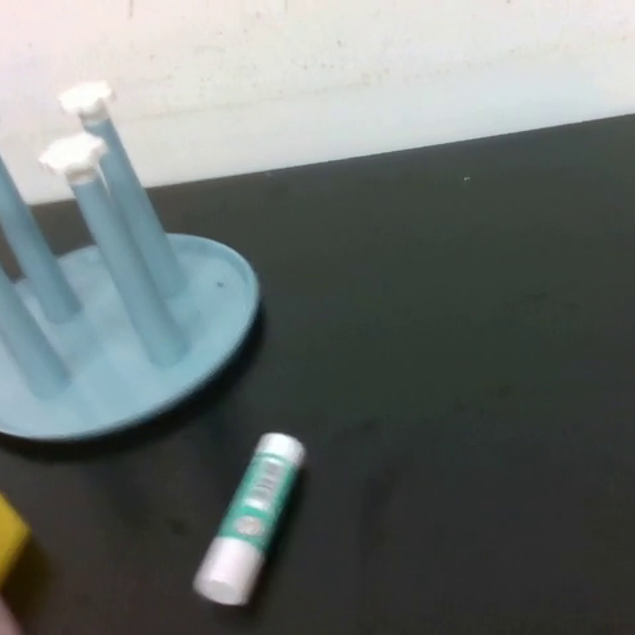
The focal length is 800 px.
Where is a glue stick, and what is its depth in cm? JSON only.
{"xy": [225, 578], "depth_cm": 31.3}
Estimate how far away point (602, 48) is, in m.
0.551
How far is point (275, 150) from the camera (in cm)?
58.8
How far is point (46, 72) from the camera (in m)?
0.545
